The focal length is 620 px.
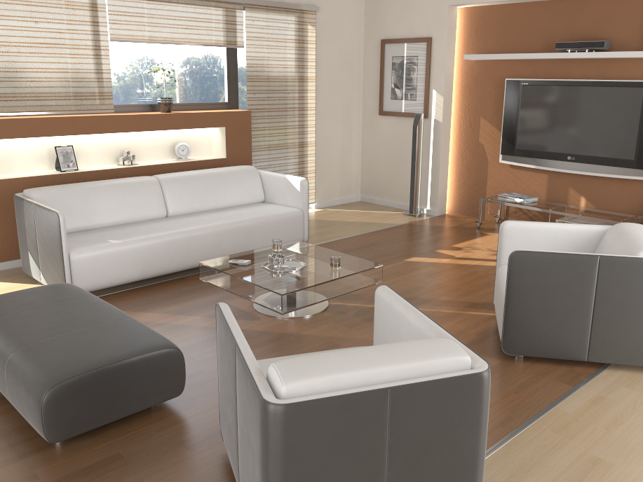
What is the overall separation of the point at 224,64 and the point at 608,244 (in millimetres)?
4404

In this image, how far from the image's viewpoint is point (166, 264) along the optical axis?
4775 mm

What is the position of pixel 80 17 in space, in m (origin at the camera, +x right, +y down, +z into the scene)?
(-2.01, -1.87, 5.23)

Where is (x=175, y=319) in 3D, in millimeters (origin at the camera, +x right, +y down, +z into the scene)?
(-955, 512, 4101)

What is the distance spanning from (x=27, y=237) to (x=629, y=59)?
5.33m

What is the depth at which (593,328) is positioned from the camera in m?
3.34

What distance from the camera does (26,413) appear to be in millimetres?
2693

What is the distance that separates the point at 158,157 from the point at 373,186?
9.29 feet

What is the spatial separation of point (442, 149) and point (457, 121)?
381 mm

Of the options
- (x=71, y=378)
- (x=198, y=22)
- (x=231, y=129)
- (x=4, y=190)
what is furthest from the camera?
(x=231, y=129)

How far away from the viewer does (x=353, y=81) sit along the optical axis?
24.8ft

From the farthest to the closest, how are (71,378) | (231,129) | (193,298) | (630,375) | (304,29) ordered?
(304,29) → (231,129) → (193,298) → (630,375) → (71,378)

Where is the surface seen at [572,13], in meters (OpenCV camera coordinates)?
(2.41, -2.19, 5.91)

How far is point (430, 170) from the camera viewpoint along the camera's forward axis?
715 centimetres

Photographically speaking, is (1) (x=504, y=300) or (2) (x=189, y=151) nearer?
(1) (x=504, y=300)

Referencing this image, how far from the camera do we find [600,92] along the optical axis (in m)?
5.75

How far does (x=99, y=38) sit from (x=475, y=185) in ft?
13.7

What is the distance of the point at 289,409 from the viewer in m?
1.75

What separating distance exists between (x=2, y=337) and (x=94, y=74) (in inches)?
122

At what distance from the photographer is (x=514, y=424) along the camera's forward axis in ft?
9.42

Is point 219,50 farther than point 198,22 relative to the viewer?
Yes

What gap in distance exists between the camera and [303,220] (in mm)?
5694

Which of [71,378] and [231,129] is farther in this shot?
[231,129]
